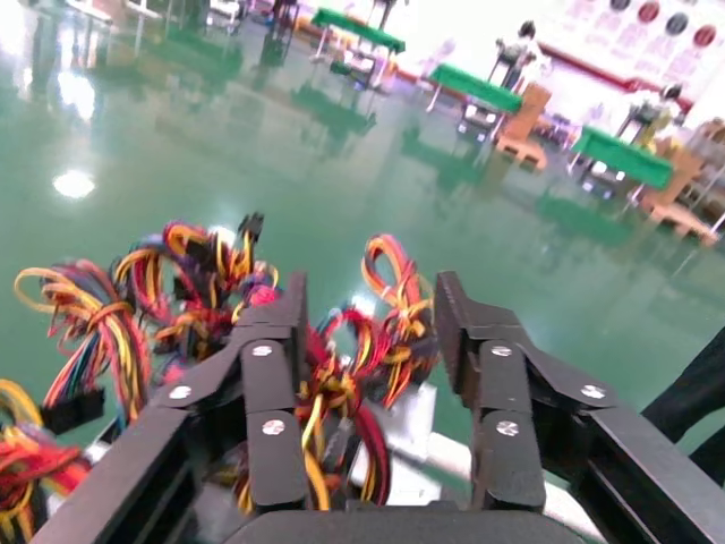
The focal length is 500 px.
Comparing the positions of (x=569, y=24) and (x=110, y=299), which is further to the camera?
(x=569, y=24)

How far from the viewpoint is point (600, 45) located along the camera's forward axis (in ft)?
17.341

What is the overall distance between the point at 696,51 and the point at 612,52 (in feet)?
2.552

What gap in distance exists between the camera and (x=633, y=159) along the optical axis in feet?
15.675

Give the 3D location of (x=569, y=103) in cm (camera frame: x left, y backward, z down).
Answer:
(-228.4, -557.8, -186.5)

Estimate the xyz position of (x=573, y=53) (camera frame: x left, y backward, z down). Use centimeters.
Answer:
(-224.5, -536.4, -232.6)

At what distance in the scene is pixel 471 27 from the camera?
521.2cm

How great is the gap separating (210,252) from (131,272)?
72 millimetres

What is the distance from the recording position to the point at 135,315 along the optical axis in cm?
34.0

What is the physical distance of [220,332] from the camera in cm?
33.1

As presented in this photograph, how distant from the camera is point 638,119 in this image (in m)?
4.983

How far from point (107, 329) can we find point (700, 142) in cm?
583.0

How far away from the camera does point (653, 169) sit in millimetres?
4726

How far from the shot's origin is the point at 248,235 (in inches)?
12.63

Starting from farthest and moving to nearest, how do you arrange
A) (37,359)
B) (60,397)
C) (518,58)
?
(518,58) → (37,359) → (60,397)

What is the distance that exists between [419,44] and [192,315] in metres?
5.624

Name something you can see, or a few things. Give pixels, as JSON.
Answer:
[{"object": "wires", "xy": [197, 295]}]

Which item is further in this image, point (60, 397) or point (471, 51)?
point (471, 51)
